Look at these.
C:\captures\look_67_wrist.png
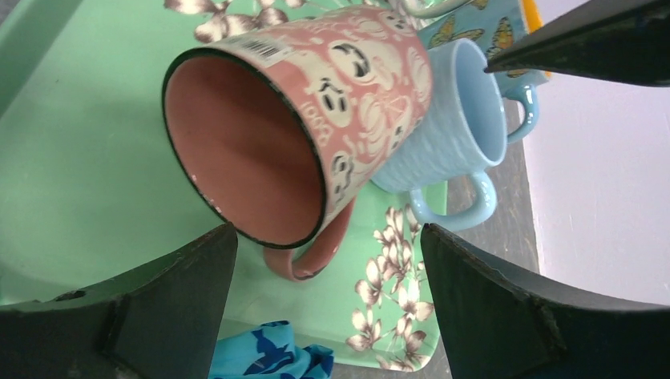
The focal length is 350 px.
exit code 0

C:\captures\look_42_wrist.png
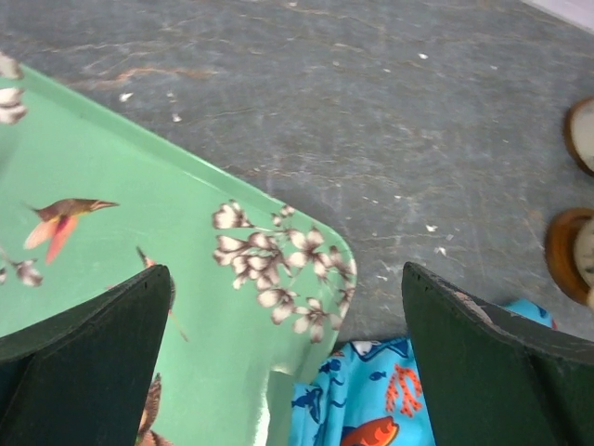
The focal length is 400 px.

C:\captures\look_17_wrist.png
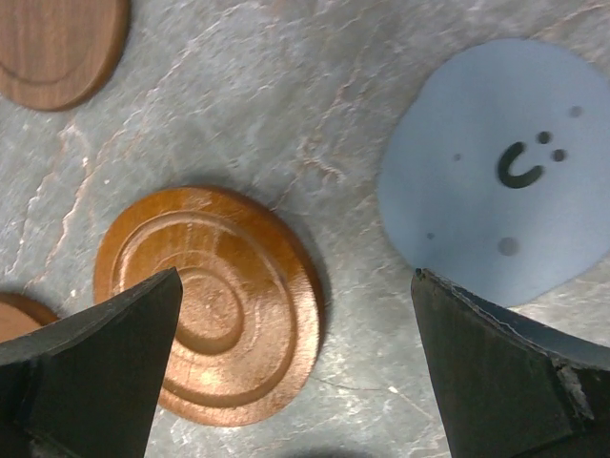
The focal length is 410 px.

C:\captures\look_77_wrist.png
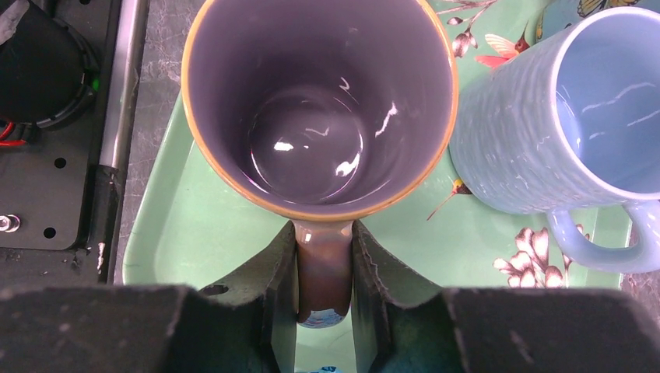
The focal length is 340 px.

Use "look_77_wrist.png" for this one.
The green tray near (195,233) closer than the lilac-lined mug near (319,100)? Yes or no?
No
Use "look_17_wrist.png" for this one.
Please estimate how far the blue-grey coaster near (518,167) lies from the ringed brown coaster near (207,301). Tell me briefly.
~131 millimetres
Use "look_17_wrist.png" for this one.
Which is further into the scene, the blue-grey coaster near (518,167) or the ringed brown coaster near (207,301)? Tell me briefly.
The ringed brown coaster, by depth.
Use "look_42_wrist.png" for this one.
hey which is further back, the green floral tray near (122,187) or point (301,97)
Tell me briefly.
Point (301,97), it's more distant.
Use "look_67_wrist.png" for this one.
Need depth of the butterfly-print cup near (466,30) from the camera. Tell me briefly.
276 millimetres or so.
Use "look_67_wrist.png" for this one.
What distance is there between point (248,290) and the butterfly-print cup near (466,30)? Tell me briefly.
They're about 253 millimetres apart.
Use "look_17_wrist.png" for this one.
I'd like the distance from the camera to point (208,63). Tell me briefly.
163 millimetres, roughly.
